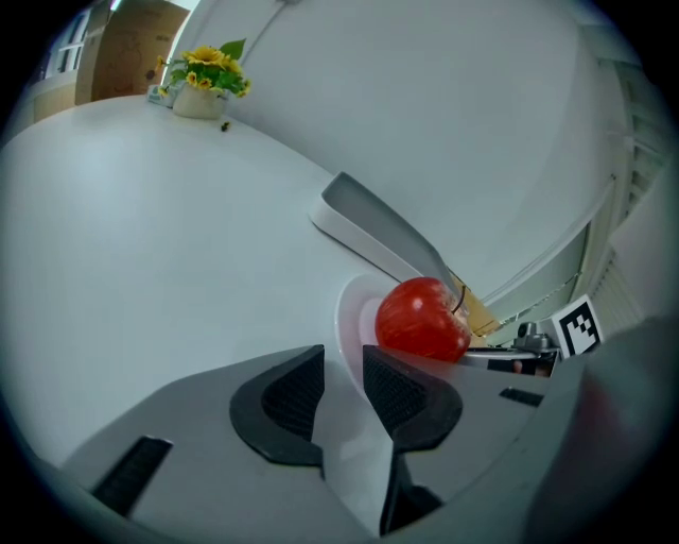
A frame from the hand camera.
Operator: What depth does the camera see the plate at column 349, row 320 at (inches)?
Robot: The depth is 5.4 in.
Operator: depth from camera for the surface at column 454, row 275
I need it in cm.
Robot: It's roughly 83.5 cm from the lens.
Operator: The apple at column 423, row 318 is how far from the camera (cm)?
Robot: Approximately 10.3 cm.
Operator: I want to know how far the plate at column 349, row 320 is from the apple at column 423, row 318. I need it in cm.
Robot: Straight line: 6.2 cm.
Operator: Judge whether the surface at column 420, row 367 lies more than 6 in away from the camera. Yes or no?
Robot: No.
